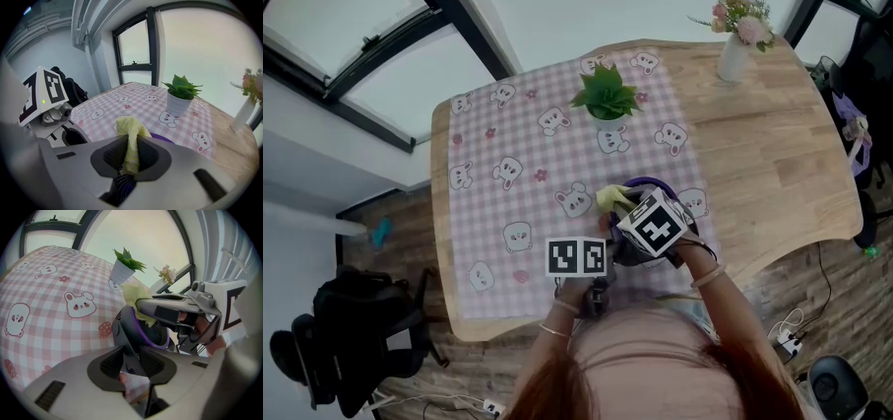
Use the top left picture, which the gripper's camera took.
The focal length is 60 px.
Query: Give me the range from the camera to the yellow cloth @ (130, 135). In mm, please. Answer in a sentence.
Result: The yellow cloth @ (130, 135) sits 103 millimetres from the camera.
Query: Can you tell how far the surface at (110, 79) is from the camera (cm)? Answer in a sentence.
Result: From where the picture was taken, the surface at (110, 79) is about 131.0 centimetres away.
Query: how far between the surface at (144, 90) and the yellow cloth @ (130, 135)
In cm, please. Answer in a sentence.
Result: The distance separating the surface at (144, 90) and the yellow cloth @ (130, 135) is roughly 43.3 centimetres.
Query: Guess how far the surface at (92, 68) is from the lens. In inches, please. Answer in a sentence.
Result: From where the picture was taken, the surface at (92, 68) is about 58.1 inches away.
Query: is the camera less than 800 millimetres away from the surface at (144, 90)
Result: yes
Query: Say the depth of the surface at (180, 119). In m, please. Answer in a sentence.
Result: The surface at (180, 119) appears at a camera distance of 0.222 metres.
